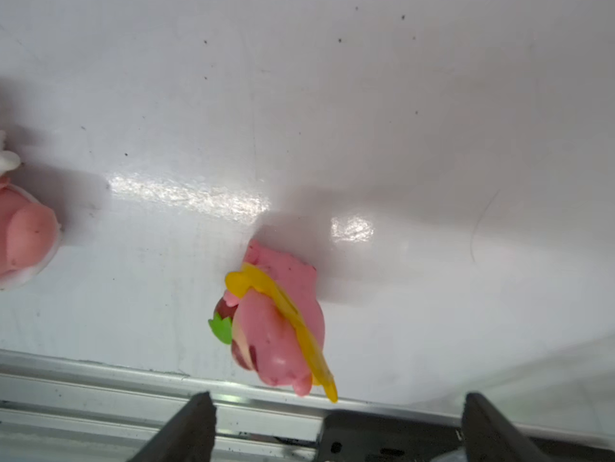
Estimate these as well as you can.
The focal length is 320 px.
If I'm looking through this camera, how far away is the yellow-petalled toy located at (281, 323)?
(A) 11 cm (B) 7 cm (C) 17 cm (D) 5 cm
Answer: A
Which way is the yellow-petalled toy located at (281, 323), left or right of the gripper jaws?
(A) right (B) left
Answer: B
